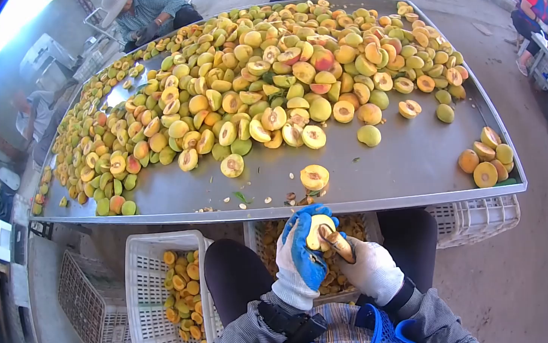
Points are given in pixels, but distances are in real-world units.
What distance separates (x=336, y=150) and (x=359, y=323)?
382 millimetres

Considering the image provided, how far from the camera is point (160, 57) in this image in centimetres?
109.2

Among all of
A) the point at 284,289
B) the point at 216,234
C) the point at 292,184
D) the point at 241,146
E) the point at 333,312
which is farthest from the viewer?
the point at 216,234

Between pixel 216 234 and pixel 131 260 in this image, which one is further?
pixel 216 234

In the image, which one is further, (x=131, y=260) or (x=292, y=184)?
(x=131, y=260)

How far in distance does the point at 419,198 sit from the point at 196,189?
522mm

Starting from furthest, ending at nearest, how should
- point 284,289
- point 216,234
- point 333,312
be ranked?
point 216,234, point 333,312, point 284,289

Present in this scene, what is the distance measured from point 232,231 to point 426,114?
82.7cm

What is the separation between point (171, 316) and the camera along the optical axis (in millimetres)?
734

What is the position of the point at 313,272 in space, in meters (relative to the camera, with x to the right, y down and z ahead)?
(0.052, 0.140, 0.298)

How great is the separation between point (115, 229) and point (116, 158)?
71.5 centimetres

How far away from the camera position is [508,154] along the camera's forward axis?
364 millimetres

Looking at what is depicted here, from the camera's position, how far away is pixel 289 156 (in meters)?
0.565

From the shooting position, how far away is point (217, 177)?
58.0cm

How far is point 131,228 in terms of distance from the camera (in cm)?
103.5

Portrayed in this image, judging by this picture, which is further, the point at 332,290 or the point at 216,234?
the point at 216,234

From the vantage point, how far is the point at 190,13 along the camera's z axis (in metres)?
1.223

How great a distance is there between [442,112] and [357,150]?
0.284 meters

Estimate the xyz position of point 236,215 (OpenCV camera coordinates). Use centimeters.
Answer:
(-7.8, 8.7, 46.3)

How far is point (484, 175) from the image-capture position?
0.382 m

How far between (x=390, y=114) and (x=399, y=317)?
1.629 ft

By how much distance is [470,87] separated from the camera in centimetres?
53.4

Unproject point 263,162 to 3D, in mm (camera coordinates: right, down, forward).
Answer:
(-25, -23, 584)
